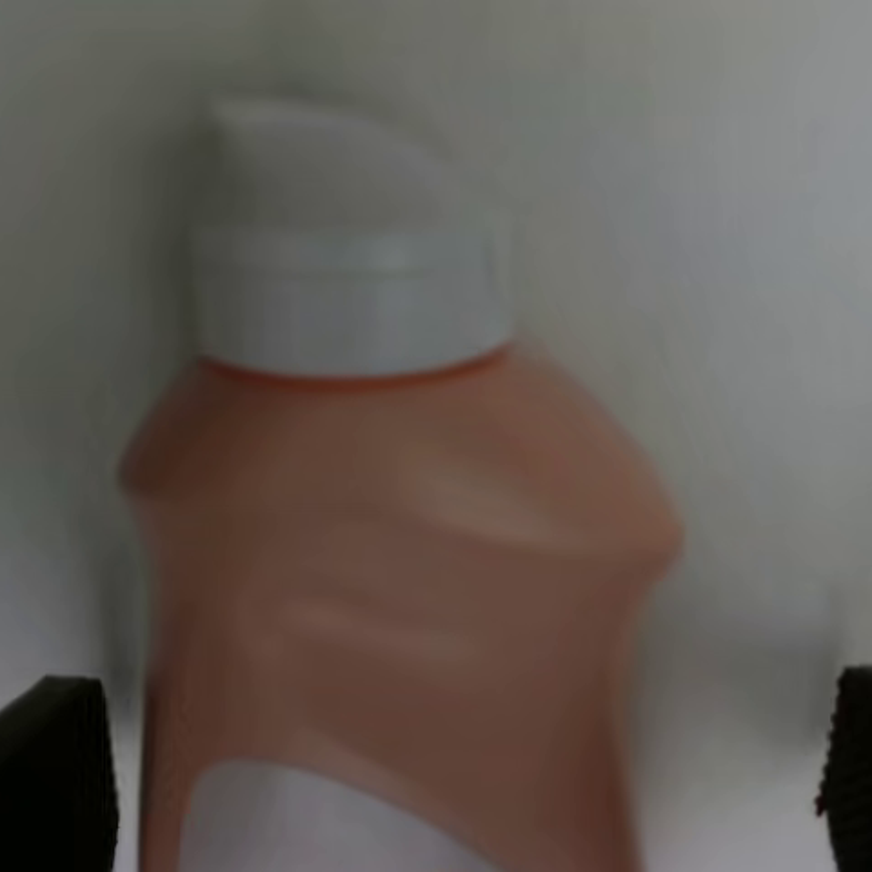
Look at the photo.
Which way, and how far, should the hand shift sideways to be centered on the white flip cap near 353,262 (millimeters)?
11 mm to the left.
